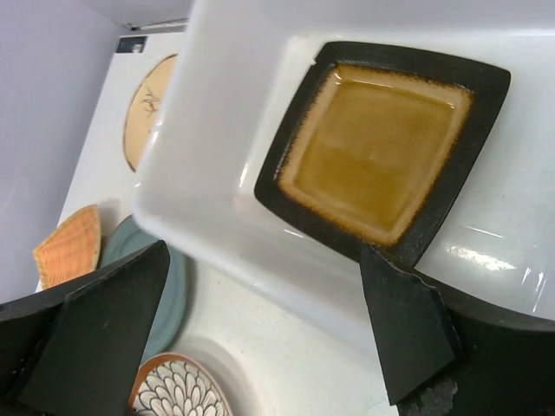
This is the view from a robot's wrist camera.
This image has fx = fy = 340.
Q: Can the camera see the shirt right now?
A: no
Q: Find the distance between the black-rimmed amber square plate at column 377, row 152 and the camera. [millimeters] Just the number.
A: 327
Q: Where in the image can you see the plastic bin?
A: column 225, row 173
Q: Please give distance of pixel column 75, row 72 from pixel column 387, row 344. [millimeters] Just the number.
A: 822
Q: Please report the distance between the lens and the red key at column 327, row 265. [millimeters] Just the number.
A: no red key in this image
